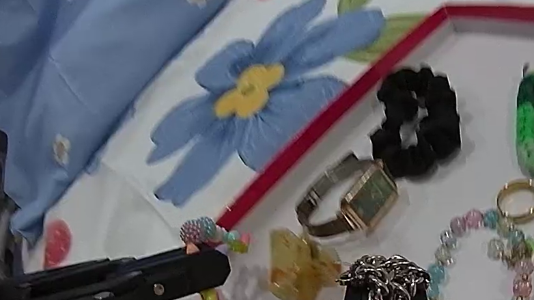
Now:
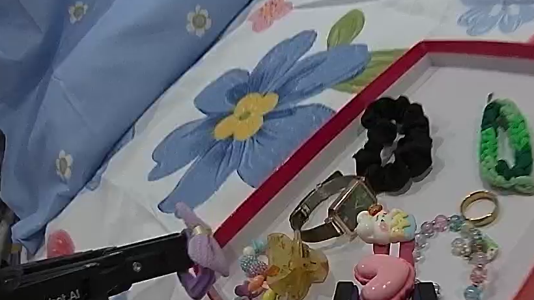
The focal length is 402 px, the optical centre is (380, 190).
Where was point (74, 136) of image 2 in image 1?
[72, 118]
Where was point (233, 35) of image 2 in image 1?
[236, 4]
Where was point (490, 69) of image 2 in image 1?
[521, 36]
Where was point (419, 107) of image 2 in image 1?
[443, 79]
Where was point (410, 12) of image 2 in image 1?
out of view
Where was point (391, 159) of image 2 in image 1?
[412, 139]
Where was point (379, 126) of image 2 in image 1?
[398, 100]
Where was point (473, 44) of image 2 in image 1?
[502, 9]
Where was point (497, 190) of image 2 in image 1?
out of view
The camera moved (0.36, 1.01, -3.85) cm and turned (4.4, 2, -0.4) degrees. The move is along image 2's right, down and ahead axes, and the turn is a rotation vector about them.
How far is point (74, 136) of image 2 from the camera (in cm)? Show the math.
Same point in image 1: (72, 118)
Lens distortion: too large to triangulate
Depth by eye ≈ 47.5 cm
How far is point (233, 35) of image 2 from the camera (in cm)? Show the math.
Same point in image 1: (236, 4)
Lens distortion: too large to triangulate
Depth by eye ≈ 57.0 cm
